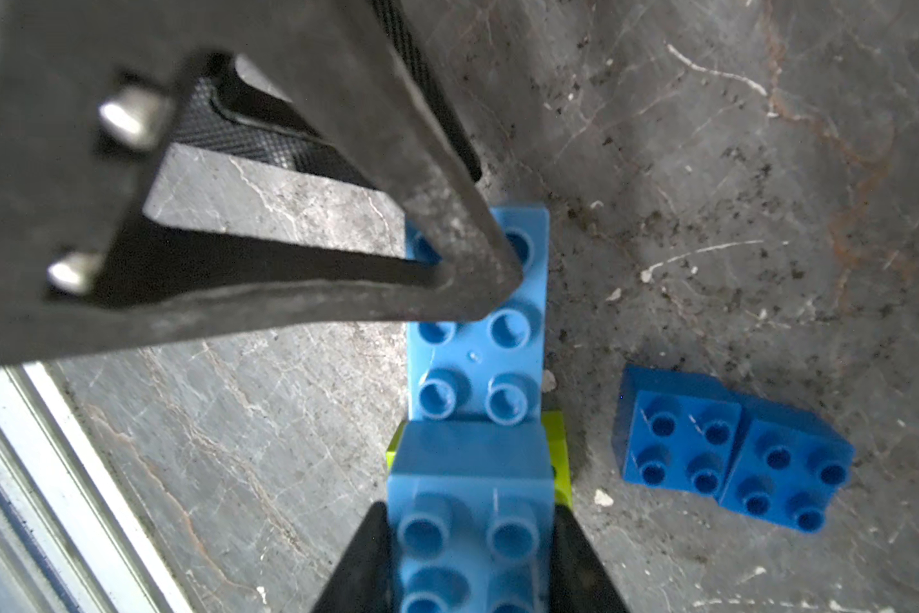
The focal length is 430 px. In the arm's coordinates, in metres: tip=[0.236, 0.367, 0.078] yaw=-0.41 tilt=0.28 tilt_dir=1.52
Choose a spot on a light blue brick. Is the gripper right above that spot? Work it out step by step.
Light blue brick: at (469, 552)
Where the gripper would land: (481, 524)
Error right in the picture ≈ -0.002 m
Error up in the picture ≈ 0.004 m
Picture right, in the arm's axes = (cos(yaw), sin(yaw)) = (cos(-0.41), sin(-0.41)) = (0.917, -0.399)
Picture up, in the arm's axes = (-sin(yaw), cos(yaw)) = (0.399, 0.917)
Move = error right * picture right + error up * picture up = -0.002 * (0.917, -0.399) + 0.004 * (0.399, 0.917) = (0.000, 0.004) m
Goal = tip + move = (0.236, 0.367) + (0.000, 0.004) = (0.236, 0.371) m
Length of the move = sqrt(0.000^2 + 0.004^2) = 0.004 m
Lined up (within 0.02 m)? 0.004 < 0.02, so yes
